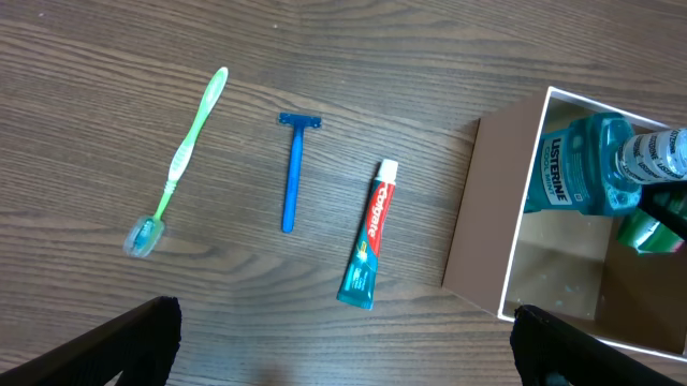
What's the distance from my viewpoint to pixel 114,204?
Approx. 315 millimetres

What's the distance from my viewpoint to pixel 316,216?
Approx. 342 millimetres

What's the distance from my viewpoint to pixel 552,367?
Approx. 78 millimetres

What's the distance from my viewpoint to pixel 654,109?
Approx. 406 millimetres

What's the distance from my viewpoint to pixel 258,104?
Approx. 338 millimetres

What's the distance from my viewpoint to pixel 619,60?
Approx. 402 millimetres

